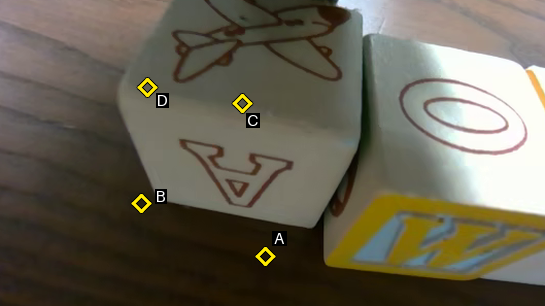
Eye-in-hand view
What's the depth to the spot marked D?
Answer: 0.042m
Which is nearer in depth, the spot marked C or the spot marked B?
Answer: the spot marked C
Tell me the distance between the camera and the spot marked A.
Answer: 0.061m
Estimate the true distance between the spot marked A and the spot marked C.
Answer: 0.031m
